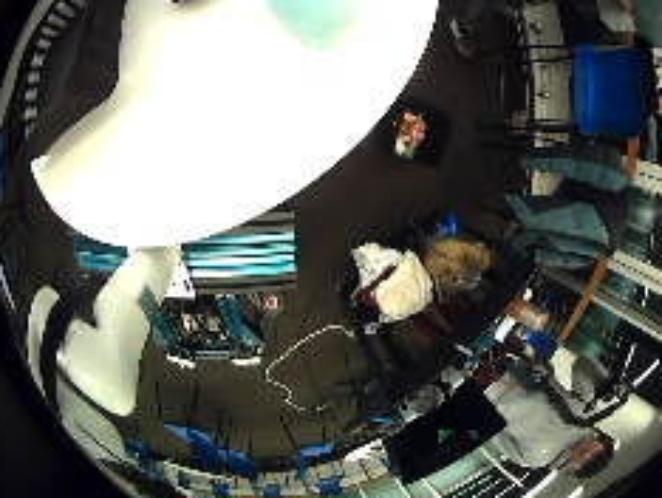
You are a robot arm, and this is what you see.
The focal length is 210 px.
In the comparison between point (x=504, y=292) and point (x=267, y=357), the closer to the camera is point (x=504, y=292).
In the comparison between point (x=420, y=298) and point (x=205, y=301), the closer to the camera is point (x=205, y=301).
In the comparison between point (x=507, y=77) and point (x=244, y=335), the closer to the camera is point (x=244, y=335).
